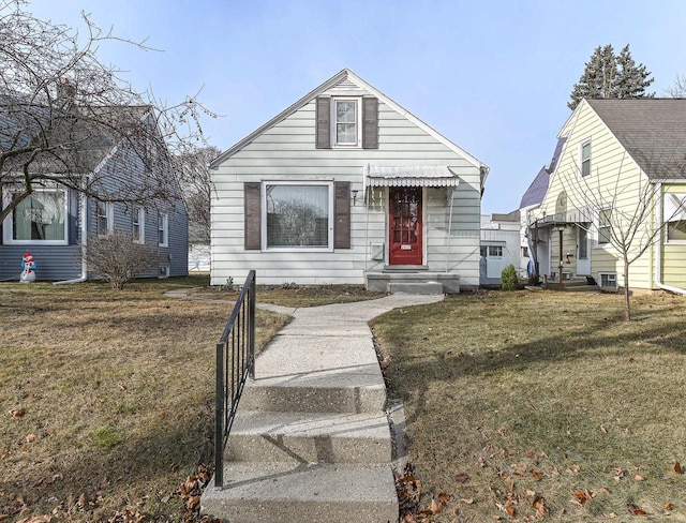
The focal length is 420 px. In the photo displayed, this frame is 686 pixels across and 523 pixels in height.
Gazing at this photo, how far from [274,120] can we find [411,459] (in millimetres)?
9089

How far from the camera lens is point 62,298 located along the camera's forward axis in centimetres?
823

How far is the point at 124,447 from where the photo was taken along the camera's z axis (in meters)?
2.71

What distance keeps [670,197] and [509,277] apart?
403 centimetres

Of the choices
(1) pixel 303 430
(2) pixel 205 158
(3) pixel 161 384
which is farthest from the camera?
(2) pixel 205 158

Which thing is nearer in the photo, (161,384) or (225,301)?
(161,384)

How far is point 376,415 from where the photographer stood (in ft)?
9.80

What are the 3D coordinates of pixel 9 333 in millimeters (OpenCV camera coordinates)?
(-3837, 832, 4809)

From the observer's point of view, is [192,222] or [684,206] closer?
[684,206]

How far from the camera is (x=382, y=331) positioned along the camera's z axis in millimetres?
5297

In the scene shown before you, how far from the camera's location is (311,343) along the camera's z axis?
4527mm

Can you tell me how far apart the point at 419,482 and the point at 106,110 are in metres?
5.42

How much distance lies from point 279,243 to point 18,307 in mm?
5220

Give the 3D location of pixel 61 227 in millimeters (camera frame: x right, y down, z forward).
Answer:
(-8359, -1003, 12430)

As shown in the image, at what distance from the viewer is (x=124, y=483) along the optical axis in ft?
8.00

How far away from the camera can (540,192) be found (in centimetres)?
1822

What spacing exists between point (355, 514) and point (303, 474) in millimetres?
422

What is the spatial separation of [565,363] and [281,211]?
763 cm

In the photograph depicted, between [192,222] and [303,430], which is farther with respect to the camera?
[192,222]

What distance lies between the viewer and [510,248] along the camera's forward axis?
63.6 ft

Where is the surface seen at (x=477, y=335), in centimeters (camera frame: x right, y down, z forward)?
(159, 88, 495)

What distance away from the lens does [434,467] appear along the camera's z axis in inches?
98.5

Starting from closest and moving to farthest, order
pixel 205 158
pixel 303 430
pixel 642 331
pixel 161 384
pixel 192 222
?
pixel 303 430 < pixel 161 384 < pixel 642 331 < pixel 205 158 < pixel 192 222
